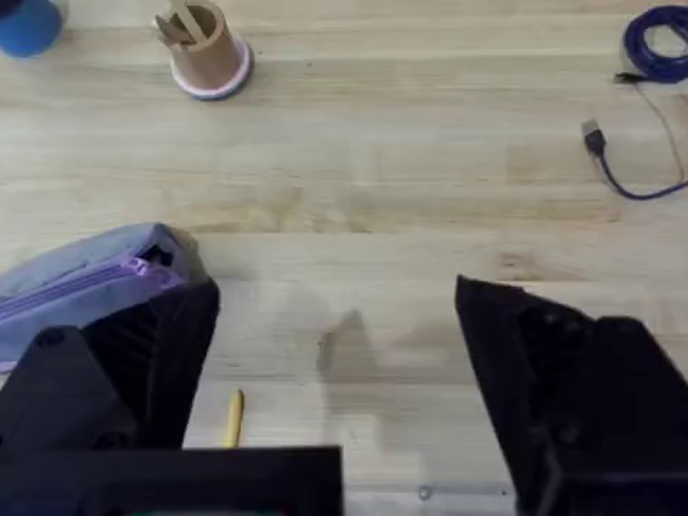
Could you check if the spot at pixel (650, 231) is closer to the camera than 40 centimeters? No
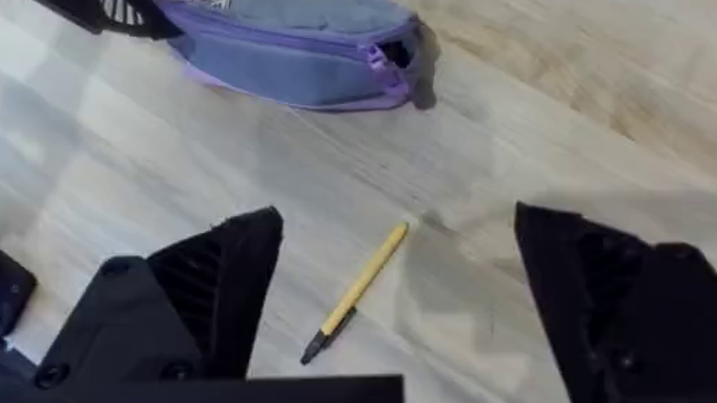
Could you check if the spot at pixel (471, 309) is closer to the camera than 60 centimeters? Yes
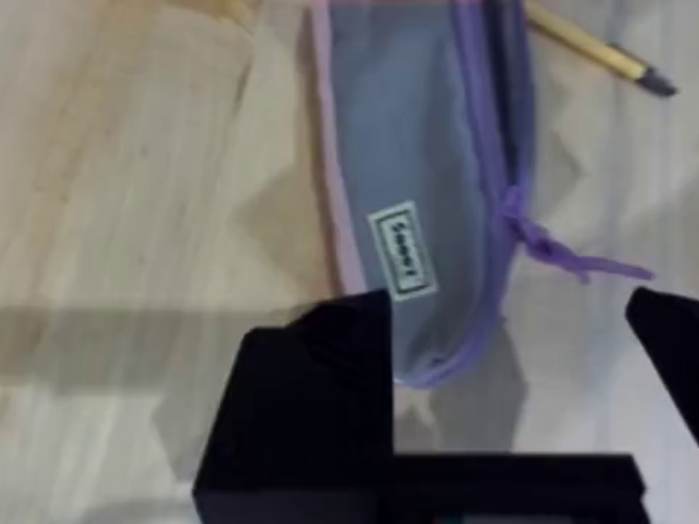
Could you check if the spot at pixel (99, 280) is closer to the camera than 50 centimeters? Yes
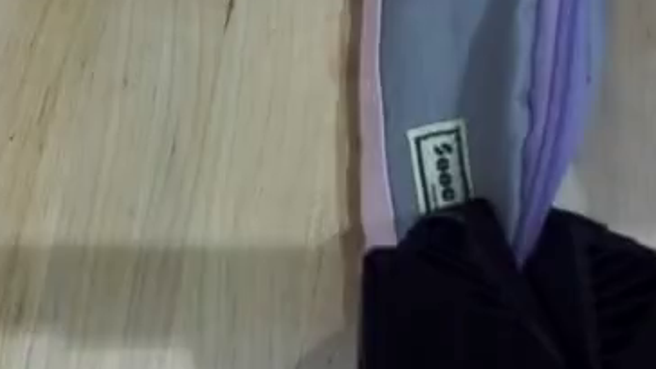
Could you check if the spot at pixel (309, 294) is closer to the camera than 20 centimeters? No
